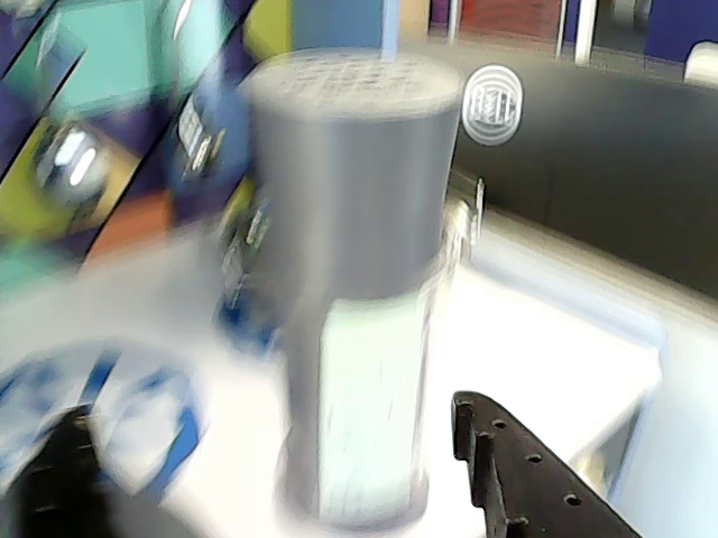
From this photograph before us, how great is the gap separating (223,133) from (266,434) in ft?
0.59

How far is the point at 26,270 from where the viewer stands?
12.96 inches

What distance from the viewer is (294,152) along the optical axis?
0.459 ft

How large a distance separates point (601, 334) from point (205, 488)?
0.17m

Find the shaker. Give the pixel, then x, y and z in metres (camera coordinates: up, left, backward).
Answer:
[357,291], at (-0.005, 0.006, -0.156)

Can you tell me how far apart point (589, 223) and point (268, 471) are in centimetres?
47.0

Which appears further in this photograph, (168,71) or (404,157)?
(168,71)

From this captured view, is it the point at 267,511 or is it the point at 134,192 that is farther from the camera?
the point at 134,192

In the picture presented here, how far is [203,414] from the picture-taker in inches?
9.95

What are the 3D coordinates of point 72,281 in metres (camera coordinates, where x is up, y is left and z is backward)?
(-0.007, 0.146, -0.338)

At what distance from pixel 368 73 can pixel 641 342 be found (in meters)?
0.19

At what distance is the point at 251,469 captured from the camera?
229 millimetres

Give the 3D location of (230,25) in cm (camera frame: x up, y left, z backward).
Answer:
(11.6, 7.4, -34.7)

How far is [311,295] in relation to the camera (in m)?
0.16

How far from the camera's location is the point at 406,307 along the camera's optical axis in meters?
0.16

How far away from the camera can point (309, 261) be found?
15.4cm

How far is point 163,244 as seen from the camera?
1.197 feet

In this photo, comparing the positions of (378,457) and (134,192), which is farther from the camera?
(134,192)
